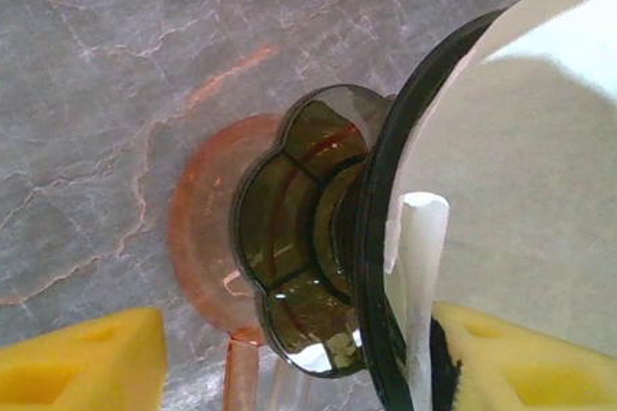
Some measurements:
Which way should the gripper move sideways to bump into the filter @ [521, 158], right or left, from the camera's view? right
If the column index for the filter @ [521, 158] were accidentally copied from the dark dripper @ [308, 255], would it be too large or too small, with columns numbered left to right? too small
